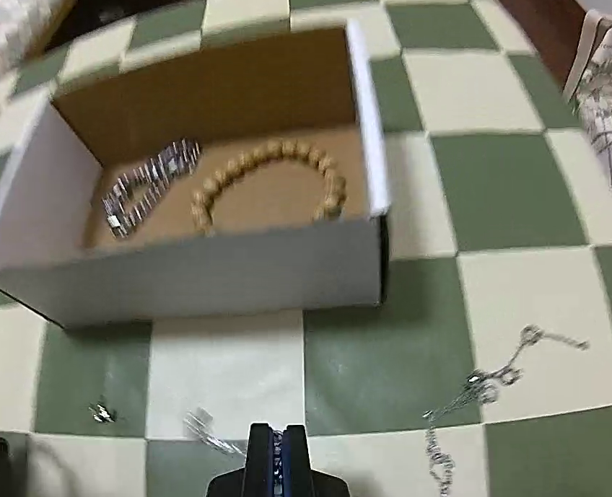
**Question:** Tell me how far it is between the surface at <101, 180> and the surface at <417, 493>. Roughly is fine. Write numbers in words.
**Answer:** two hundred fifty-seven millimetres

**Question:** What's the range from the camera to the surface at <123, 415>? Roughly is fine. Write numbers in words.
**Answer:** one hundred ninety-one millimetres

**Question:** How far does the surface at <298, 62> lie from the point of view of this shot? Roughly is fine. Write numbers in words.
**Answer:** two hundred twenty millimetres

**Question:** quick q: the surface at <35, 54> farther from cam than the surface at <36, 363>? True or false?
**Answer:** true

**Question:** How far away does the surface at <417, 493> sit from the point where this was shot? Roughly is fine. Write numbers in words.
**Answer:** one hundred fifty-six millimetres

